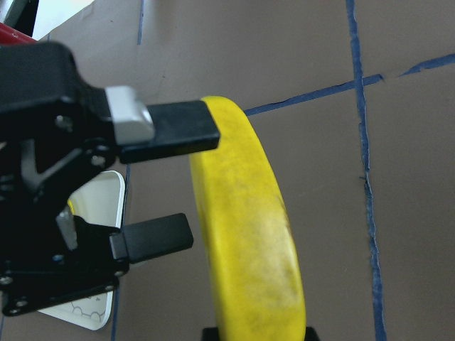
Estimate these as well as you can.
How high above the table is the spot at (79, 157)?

about 30.0 cm

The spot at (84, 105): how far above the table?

about 30.6 cm

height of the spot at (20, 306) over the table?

about 27.2 cm

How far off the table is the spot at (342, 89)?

about 0.0 cm

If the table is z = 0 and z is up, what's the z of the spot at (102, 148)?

about 29.3 cm

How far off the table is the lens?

about 35.9 cm

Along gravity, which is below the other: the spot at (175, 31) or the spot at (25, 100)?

the spot at (175, 31)

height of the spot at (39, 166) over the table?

about 30.7 cm

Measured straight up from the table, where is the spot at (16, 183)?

about 30.9 cm

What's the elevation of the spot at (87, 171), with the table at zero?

about 29.5 cm

